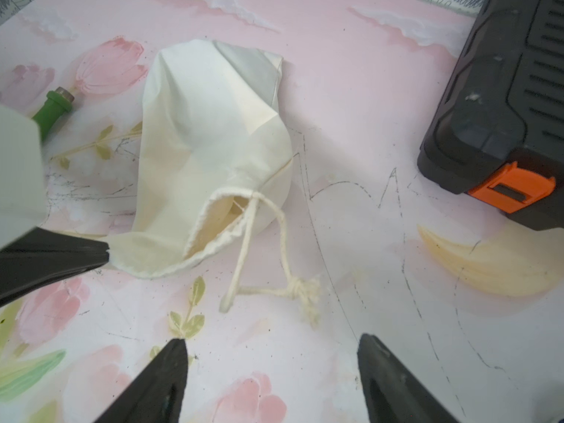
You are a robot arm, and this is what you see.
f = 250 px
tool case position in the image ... [553, 89]
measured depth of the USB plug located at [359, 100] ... No USB plug in view.
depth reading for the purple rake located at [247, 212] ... Not visible.
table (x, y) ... [379, 262]
